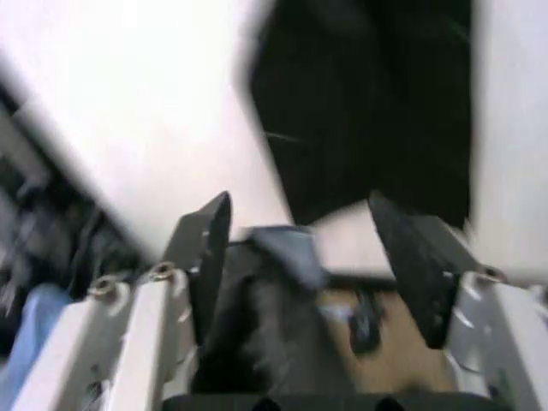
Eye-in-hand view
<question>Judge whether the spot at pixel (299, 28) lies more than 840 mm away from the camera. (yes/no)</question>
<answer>no</answer>
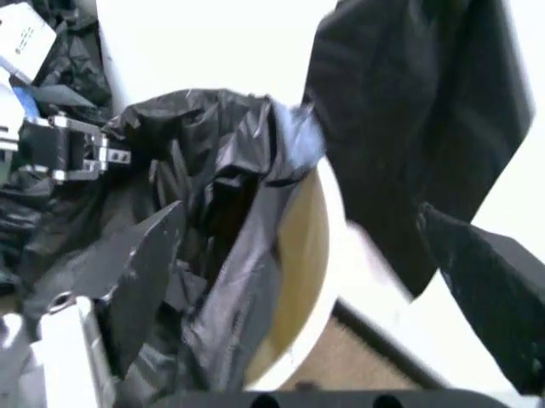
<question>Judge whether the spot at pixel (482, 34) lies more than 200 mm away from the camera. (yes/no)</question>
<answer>yes</answer>
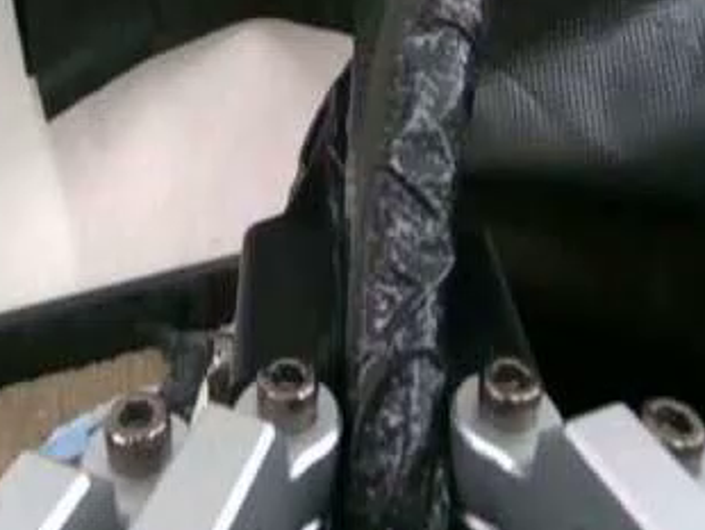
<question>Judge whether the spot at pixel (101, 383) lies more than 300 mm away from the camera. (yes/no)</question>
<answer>yes</answer>
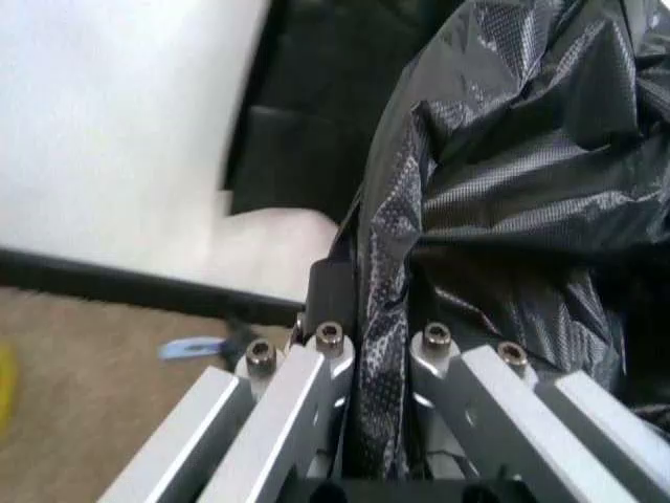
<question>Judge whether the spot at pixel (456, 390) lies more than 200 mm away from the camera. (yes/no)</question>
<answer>no</answer>
